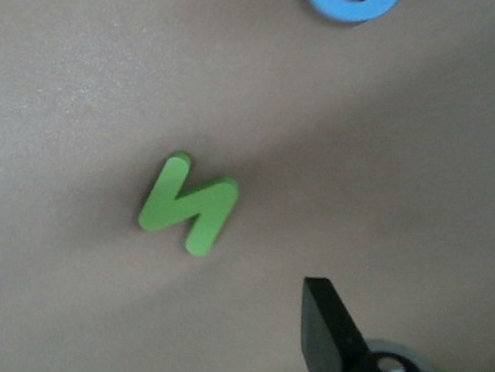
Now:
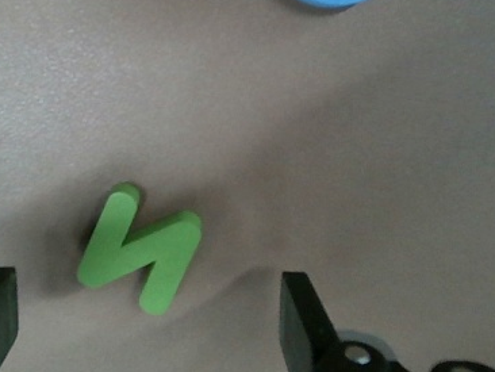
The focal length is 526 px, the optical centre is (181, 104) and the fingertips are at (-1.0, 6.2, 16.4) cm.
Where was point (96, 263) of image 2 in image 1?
[154, 211]
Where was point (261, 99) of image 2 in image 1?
[291, 91]
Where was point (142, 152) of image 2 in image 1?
[194, 127]
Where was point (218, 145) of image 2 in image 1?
[255, 125]
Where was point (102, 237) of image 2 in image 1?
[159, 191]
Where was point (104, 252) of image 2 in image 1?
[161, 203]
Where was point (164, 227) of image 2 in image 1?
[208, 187]
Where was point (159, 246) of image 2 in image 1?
[204, 201]
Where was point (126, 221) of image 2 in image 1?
[179, 180]
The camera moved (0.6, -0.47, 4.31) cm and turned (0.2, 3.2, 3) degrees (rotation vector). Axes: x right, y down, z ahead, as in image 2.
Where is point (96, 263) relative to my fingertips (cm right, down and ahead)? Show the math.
Same point in image 1: (154, 211)
Lens distortion: small
Corrected for the turn = (154, 211) rotated by (-0.2, -3.2, -3) degrees = (130, 215)
Shift in y = 215 - 263 = -48 px
Pixels from centre = 215 - 104 = 111 px
Depth = (focal length × move down - pixels from centre × move ahead) / shift = (526 × (-0.47) - 111 × 4.31) / (-48) = (-247.22 - 478.41) / (-48) = -725.63 / (-48) = 15.1 cm
Right of the camera = (x - centre x) × depth / focal length = (96 - 181) × 15.1 / 526 = -2.4 cm
Down from the camera = (y - centre y) × depth / focal length = (263 - 104) × 15.1 / 526 = 4.6 cm
From the fingertips = (right, down, depth) - fingertips = (-2.4, 4.6, 15.1) - (-1.0, 6.2, 16.4) = (-1.4, -1.6, -1.3) cm
Between the fingers? maybe
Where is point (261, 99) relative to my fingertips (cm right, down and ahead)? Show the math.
Same point in image 1: (291, 91)
Lens distortion: small
Corrected for the turn = (291, 91) rotated by (-0.2, -3.2, -3) degrees = (260, 88)
Shift in y = 88 - 99 = -11 px
Pixels from centre = 88 - 104 = -16 px
Depth = (focal length × move down - pixels from centre × move ahead) / shift = (526 × (-0.47) - (-16) × 4.31) / (-11) = (-247.22 - (-68.96)) / (-11) = -178.26 / (-11) = 16.2 cm
Right of the camera = (x - centre x) × depth / focal length = (261 - 181) × 16.2 / 526 = 2.5 cm
Down from the camera = (y - centre y) × depth / focal length = (99 - 104) × 16.2 / 526 = -0.2 cm
From the fingertips = (right, down, depth) - fingertips = (2.5, -0.2, 16.2) - (-1.0, 6.2, 16.4) = (3.5, -6.4, -0.2) cm
Between the fingers? no
